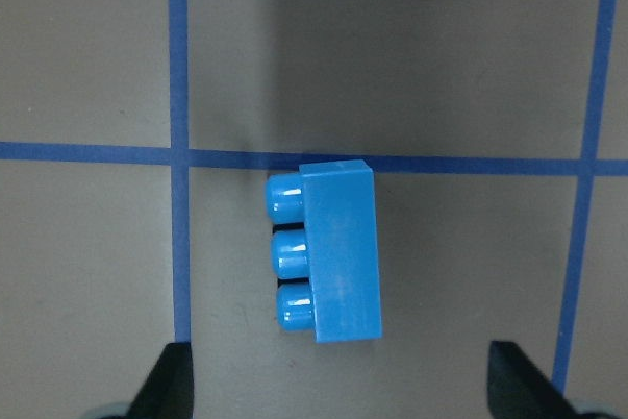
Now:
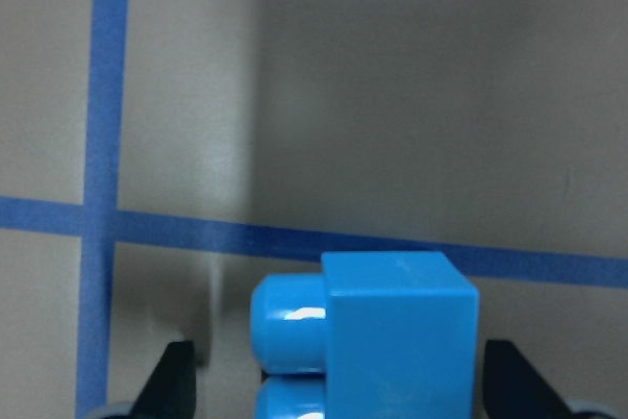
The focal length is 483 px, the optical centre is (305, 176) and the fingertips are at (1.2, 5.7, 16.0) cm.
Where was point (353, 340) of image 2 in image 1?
[315, 200]
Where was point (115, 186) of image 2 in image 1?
[187, 136]
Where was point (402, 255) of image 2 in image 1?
[341, 161]
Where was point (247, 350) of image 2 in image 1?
[265, 217]
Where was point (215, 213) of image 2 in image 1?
[243, 147]
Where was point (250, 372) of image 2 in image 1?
[267, 229]
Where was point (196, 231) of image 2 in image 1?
[233, 158]
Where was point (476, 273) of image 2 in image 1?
[383, 171]
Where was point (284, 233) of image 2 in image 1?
[281, 156]
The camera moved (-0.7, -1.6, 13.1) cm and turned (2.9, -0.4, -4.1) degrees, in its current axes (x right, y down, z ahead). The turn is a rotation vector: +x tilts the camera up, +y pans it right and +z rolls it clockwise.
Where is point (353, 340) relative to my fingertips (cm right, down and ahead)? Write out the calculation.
Same point in image 1: (315, 200)
Lens distortion: small
Corrected for the turn = (315, 200) rotated by (-2.9, 0.4, 4.1) degrees = (316, 225)
Parallax in y = 225 - 340 = -115 px
Pixels from centre = 225 - 176 = 49 px
Depth = (focal length · move down - pixels from centre · move ahead) / parallax = (483 · (-1.6) - 49 · 13.1) / (-115) = (-772.8 - 641.9) / (-115) = -1414.7 / (-115) = 12.3 cm
Right of the camera = (x - centre x) · depth / focal length = (353 - 305) · 12.3 / 483 = 1.2 cm
Down from the camera = (y - centre y) · depth / focal length = (340 - 176) · 12.3 / 483 = 4.2 cm
From the fingertips = (right, down, depth) - fingertips = (1.2, 4.2, 12.3) - (1.2, 5.7, 16.0) = (0.0, -1.5, -3.7) cm
Between the fingers? no
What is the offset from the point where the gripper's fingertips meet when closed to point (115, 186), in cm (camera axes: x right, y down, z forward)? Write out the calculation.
Same point in image 1: (187, 136)
Lens distortion: small
Corrected for the turn = (187, 136) rotated by (-2.9, 0.4, 4.1) degrees = (193, 152)
Parallax in x = 193 - 115 = 78 px
Pixels from centre = 193 - 305 = -112 px
Depth = (focal length · move right - pixels from centre · move ahead) / parallax = (483 · (-0.7) - (-112) · 13.1) / 78 = (-338.1 - (-1467.2)) / 78 = 1129.1 / 78 = 14.5 cm
Right of the camera = (x - centre x) · depth / focal length = (115 - 305) · 14.5 / 483 = -5.7 cm
Down from the camera = (y - centre y) · depth / focal length = (186 - 176) · 14.5 / 483 = 0.3 cm
From the fingertips = (right, down, depth) - fingertips = (-5.7, 0.3, 14.5) - (1.2, 5.7, 16.0) = (-6.9, -5.4, -1.5) cm
Between the fingers? no
